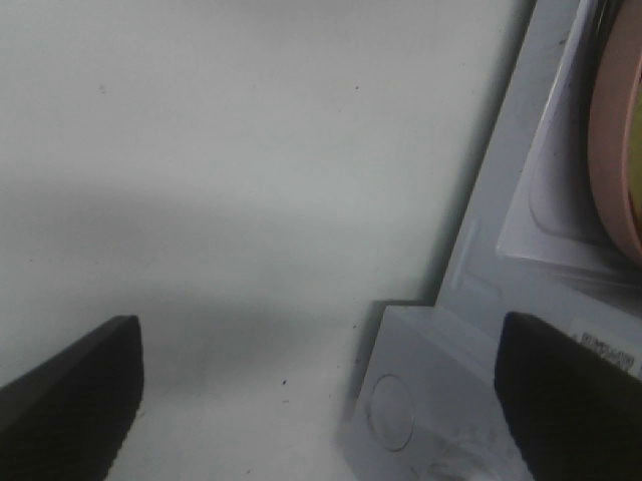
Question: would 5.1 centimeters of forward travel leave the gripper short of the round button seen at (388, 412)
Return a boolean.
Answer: True

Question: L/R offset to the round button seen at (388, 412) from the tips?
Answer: Right by 3.7 centimeters.

